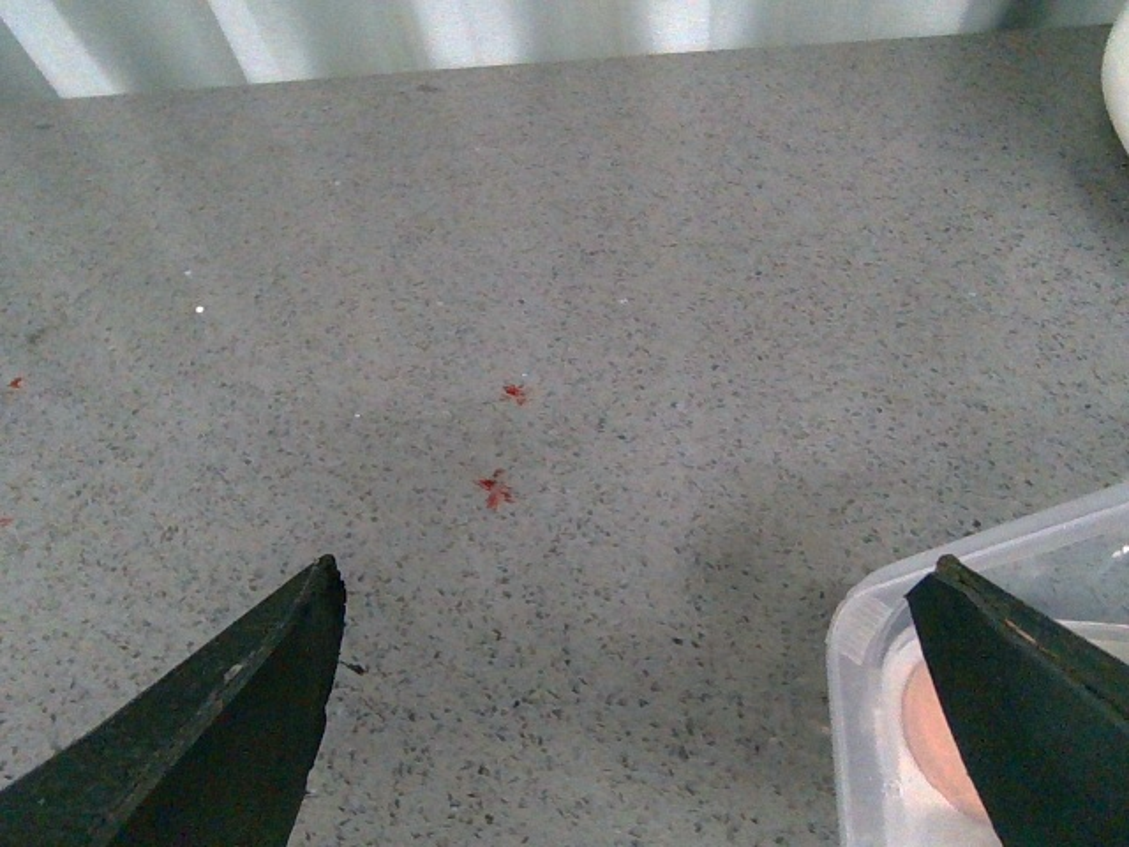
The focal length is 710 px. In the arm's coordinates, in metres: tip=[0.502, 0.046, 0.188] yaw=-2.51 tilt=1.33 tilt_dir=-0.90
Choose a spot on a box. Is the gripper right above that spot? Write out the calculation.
Box: pixel (1087, 599)
Spot straight below the gripper: (660, 843)
Offset right in the picture ≈ 0.142 m
Offset up in the picture ≈ 0.065 m
Picture right, in the arm's axes = (cos(yaw), sin(yaw)) = (cos(-2.51), sin(-2.51)) = (-0.807, -0.590)
Picture up, in the arm's axes = (-sin(yaw), cos(yaw)) = (0.590, -0.807)
Move = offset right × picture right + offset up × picture up = 0.142 × (-0.807, -0.590) + 0.065 × (0.590, -0.807) = (-0.076, -0.136) m
Target = tip + move = (0.502, 0.046) + (-0.076, -0.136) = (0.426, -0.090) m
Distance to move = √((-0.076)² + (-0.136)²) = 0.156 m
Lined up (within 0.02 m)? 0.156 ≥ 0.02, so no
